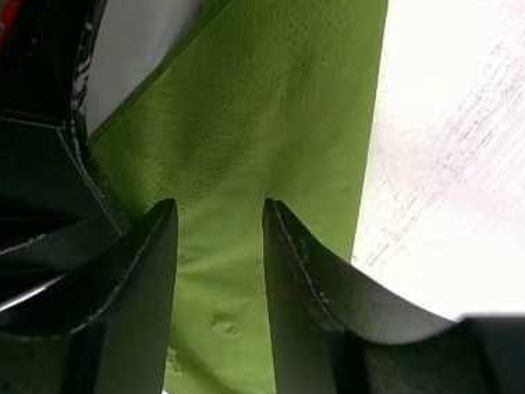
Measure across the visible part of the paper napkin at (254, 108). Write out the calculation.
True size: about 7.1 cm
Endpoints: (132, 92), (371, 125)
Size in pixels = sqrt((371 - 132)^2 + (125 - 92)^2) = 241 px
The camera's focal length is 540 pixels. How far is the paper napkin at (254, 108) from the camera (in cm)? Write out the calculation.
Distance = focal length * true size / size in pixels = 540 * 7.1 / 241 = 15.9 cm
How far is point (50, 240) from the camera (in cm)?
14.0
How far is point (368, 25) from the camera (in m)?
0.147
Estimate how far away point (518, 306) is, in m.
0.198
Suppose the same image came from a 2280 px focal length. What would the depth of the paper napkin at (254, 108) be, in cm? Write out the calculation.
Distance = focal length * true size / size in pixels = 2280 * 7.1 / 241 = 67.2 cm
